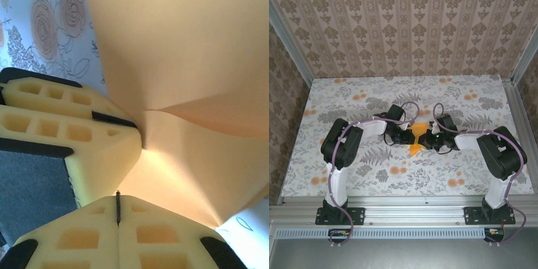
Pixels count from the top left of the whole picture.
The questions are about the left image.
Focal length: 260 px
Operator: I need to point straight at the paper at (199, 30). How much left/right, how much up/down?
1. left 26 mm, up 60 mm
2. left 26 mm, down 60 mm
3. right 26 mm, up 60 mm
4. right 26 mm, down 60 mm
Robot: 3.
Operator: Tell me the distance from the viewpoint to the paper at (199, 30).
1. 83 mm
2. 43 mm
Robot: 1.
